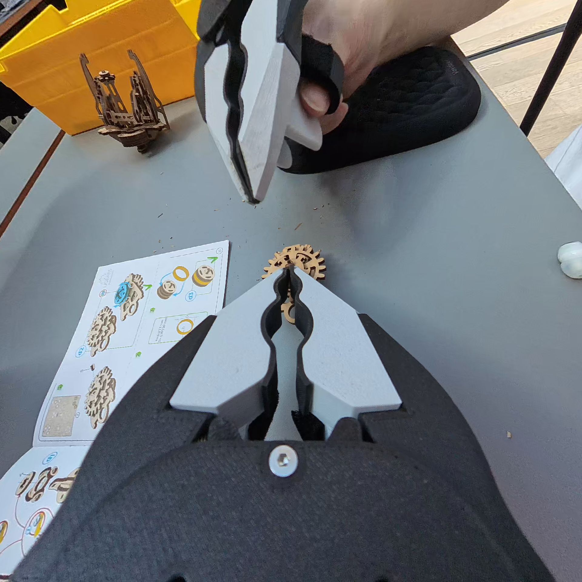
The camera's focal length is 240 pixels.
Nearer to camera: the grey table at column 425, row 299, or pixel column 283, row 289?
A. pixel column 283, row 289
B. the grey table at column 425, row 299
A. pixel column 283, row 289
